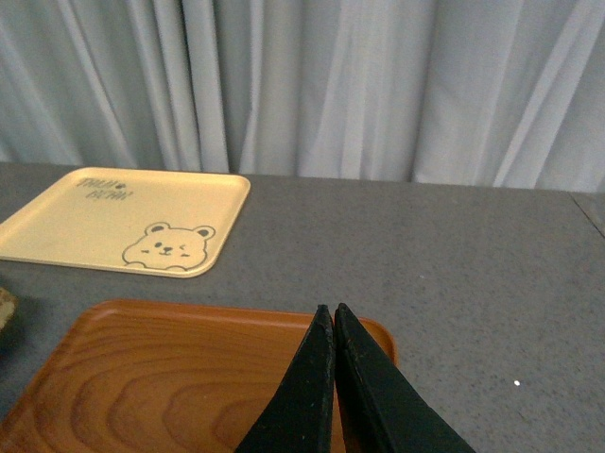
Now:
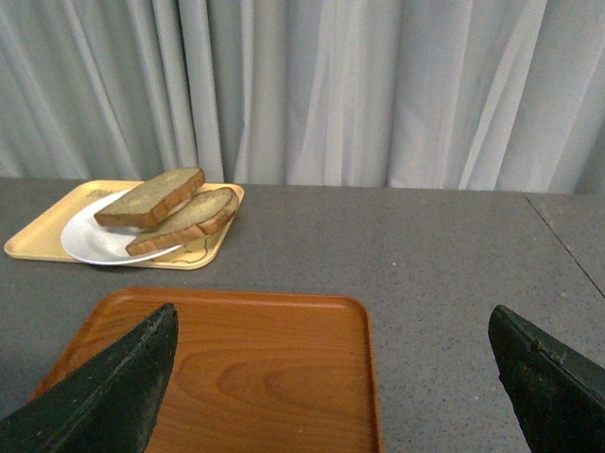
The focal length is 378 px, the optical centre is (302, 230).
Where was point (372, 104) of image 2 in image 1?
[400, 87]
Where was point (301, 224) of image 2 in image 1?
[314, 224]
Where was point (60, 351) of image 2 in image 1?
[29, 377]
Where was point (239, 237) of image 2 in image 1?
[244, 238]
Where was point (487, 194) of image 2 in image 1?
[527, 193]
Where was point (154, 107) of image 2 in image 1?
[151, 86]
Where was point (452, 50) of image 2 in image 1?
[501, 23]
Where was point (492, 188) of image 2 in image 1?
[533, 185]
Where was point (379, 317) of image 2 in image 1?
[406, 345]
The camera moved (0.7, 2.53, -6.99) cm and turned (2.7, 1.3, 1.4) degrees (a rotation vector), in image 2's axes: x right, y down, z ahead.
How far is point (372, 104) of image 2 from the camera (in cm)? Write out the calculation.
In image 1: (400, 87)
Lens distortion: small
Without the rotation = (400, 87) rotated by (-2.7, -1.3, -1.4) degrees = (386, 106)
Parallax in x = 386 - 372 = 14 px
Pixels from centre = 386 - 302 = 84 px
Depth = (focal length * move right - pixels from centre * move ahead) / parallax = (378 * 0.7 - 84 * (-6.99)) / 14 = (264.6 - (-587.16)) / 14 = 851.76 / 14 = 60.8 cm
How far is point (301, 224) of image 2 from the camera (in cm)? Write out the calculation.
In image 1: (314, 224)
Lens distortion: small
Without the rotation = (314, 224) rotated by (-2.7, -1.3, -1.4) degrees = (305, 242)
Parallax in y = 242 - 224 = 18 px
Pixels from centre = 242 - 230 = 12 px
Depth = (focal length * move down - pixels from centre * move ahead) / parallax = (378 * 2.53 - 12 * (-6.99)) / 18 = (956.34 - (-83.88)) / 18 = 1040.22 / 18 = 57.8 cm
